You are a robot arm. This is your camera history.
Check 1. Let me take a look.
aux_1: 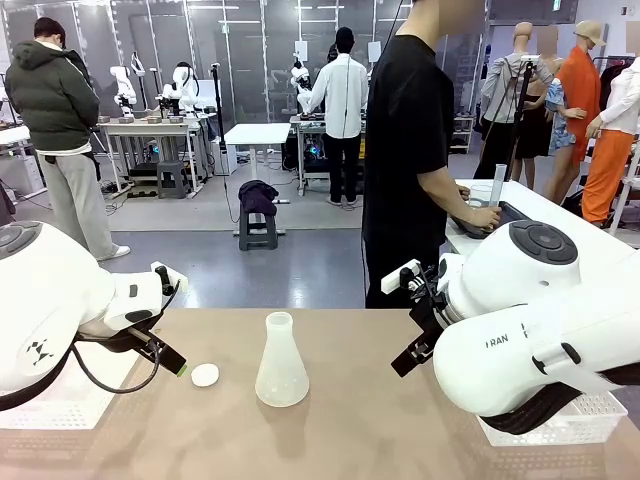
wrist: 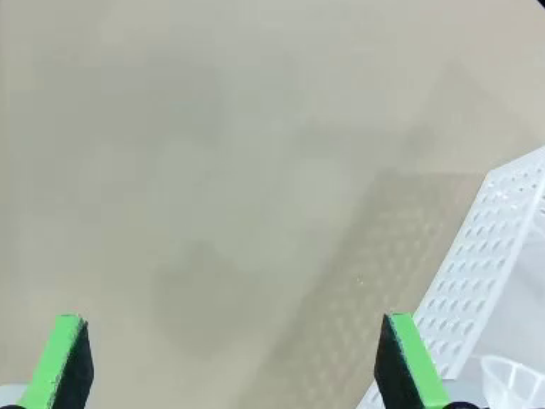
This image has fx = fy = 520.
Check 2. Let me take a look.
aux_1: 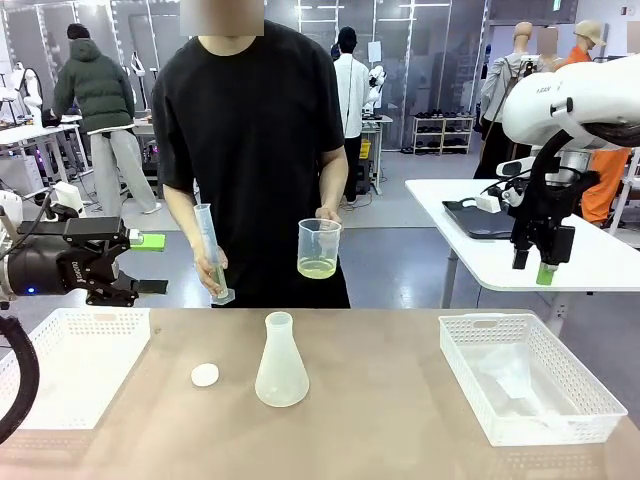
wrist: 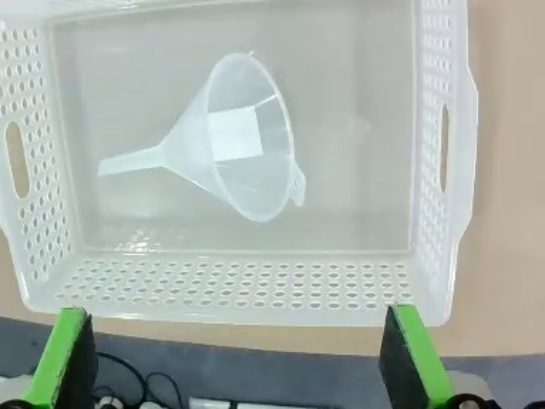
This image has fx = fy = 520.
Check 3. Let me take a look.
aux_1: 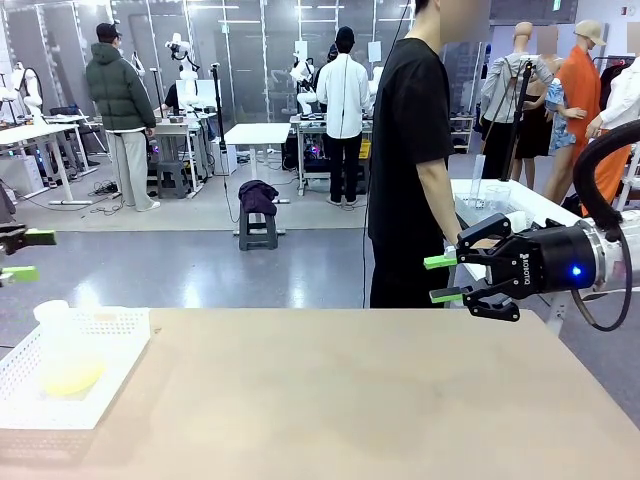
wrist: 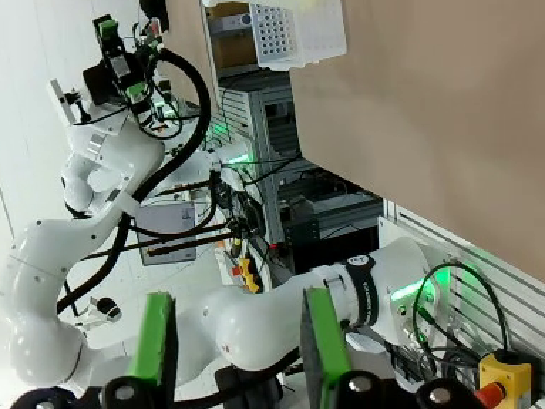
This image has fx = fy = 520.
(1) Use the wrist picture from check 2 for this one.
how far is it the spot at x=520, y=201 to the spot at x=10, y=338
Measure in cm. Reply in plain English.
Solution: Approximately 162.2 centimetres.
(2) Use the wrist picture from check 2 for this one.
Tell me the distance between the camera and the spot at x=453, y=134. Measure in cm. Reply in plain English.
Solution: Roughly 27.5 centimetres from the viewpoint.
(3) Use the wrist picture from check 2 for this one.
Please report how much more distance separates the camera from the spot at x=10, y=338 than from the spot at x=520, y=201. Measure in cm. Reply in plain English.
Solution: The gap is 116.6 centimetres.
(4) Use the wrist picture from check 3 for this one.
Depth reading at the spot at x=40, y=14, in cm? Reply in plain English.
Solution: It's about 391.2 centimetres away.
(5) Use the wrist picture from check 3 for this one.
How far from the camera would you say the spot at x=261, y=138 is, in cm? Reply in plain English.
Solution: Depth: 185.5 centimetres.
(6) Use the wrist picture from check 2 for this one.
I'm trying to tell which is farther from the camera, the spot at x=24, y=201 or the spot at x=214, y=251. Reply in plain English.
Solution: I'd go with the spot at x=214, y=251.
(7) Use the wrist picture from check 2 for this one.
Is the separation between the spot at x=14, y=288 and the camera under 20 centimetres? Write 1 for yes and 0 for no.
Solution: 0
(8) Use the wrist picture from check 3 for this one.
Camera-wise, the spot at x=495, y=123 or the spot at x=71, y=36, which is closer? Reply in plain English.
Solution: The nearer one is the spot at x=495, y=123.
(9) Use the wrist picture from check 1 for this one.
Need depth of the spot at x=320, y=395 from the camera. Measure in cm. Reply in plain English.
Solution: That's 26.7 centimetres.
